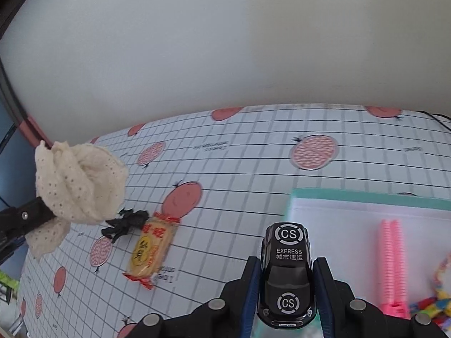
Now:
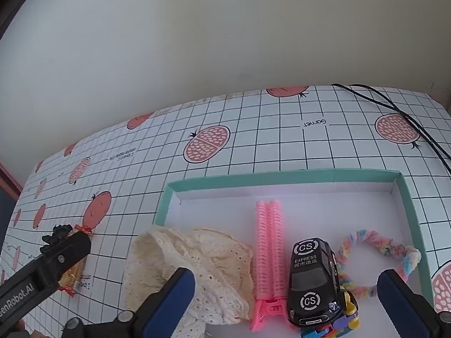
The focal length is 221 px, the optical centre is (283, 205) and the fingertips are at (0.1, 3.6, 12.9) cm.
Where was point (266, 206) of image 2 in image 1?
[390, 224]
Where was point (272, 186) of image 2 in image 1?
[389, 206]
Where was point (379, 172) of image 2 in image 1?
out of view
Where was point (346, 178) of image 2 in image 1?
[443, 207]
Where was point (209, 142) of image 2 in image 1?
[317, 151]
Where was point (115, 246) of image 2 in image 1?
[212, 242]
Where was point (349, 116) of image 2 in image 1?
[438, 146]
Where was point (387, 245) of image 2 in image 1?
out of view
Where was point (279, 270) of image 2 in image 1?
[402, 280]
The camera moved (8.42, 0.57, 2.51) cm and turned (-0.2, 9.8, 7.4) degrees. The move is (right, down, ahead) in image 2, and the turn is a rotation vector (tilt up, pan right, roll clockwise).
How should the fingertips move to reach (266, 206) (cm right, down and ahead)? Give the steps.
Same point in image 1: (390, 224)
Lens distortion: too large to triangulate
Estimated depth ≈ 18.5 cm
Right of the camera = (x - centre x) · depth / focal length = (266 - 283) · 18.5 / 221 = -1.4 cm
Down from the camera = (y - centre y) · depth / focal length = (206 - 205) · 18.5 / 221 = 0.1 cm
From the fingertips = (right, down, depth) - fingertips = (-1.4, 0.1, 18.5) - (0.1, 3.6, 12.9) = (-1.5, -3.5, 5.6) cm
Between the fingers? no
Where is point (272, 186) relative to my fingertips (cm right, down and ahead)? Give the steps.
Same point in image 1: (389, 206)
Lens distortion: too large to triangulate
Estimated depth ≈ 20.7 cm
Right of the camera = (x - centre x) · depth / focal length = (272 - 283) · 20.7 / 221 = -1.0 cm
Down from the camera = (y - centre y) · depth / focal length = (186 - 205) · 20.7 / 221 = -1.8 cm
From the fingertips = (right, down, depth) - fingertips = (-1.0, -1.8, 20.7) - (0.1, 3.6, 12.9) = (-1.1, -5.4, 7.8) cm
Between the fingers? no
